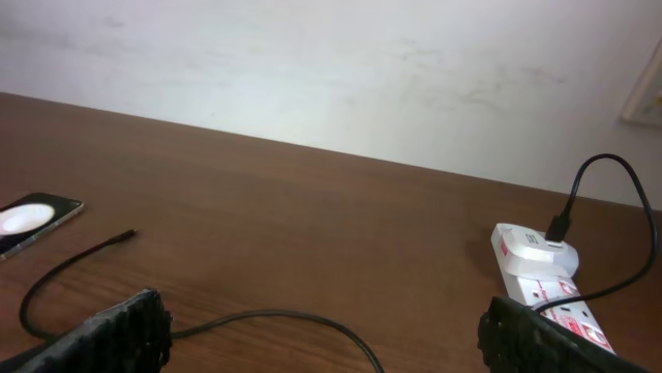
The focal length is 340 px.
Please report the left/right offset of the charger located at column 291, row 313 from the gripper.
Looks like 3.4 cm to the left.
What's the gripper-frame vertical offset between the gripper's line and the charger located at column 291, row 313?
15.9 cm down in the wrist view.
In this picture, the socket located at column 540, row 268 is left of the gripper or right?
It's right for the socket located at column 540, row 268.
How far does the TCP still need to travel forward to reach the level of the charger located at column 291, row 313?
15.5 cm or so.
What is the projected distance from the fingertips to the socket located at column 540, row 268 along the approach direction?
It's 19.6 cm.
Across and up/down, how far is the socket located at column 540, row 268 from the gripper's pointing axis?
Move the gripper 20.9 cm to the right and 14.1 cm down.
